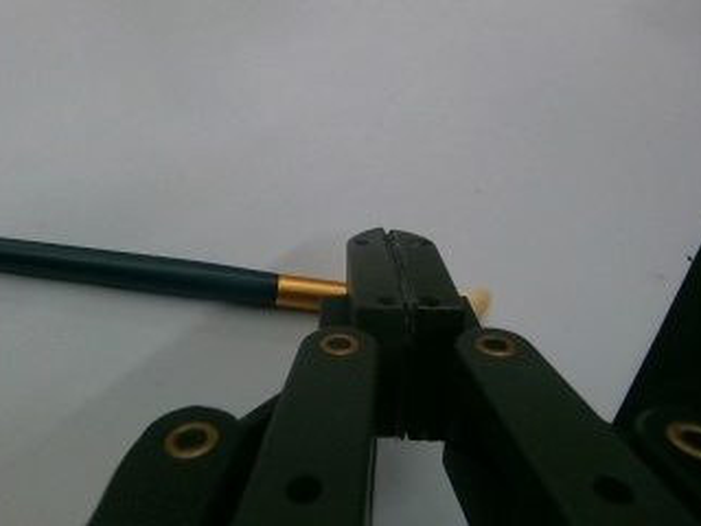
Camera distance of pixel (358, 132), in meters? 0.157 m
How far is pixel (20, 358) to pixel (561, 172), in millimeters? 174 mm
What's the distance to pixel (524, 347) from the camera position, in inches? 2.9 in
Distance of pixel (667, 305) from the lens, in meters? 0.155 m
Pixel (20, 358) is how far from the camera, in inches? 3.8 in
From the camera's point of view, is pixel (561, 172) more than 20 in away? no
